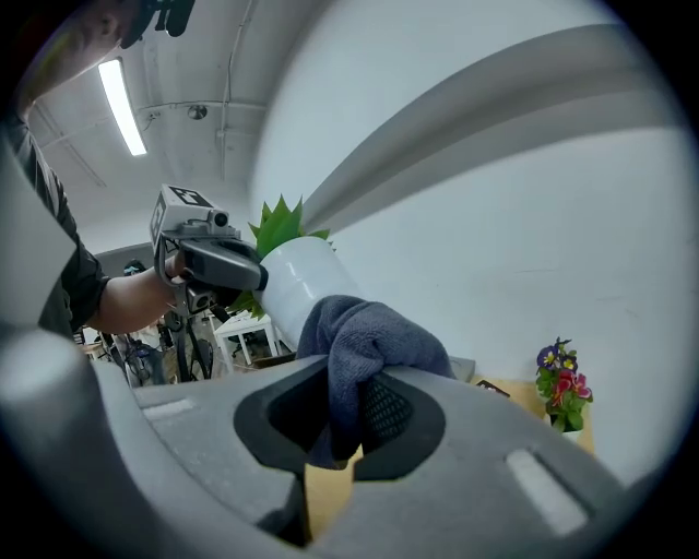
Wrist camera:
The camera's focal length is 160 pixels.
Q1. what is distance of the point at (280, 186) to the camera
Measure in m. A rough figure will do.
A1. 1.03m or so.

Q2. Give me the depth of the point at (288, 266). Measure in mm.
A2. 136mm or so.

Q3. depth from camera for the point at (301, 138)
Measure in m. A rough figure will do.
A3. 0.69m.

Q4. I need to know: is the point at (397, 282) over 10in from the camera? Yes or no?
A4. Yes.

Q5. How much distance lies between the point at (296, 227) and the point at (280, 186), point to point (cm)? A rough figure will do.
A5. Somewhere around 112cm.

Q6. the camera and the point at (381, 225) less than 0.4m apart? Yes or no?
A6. No.

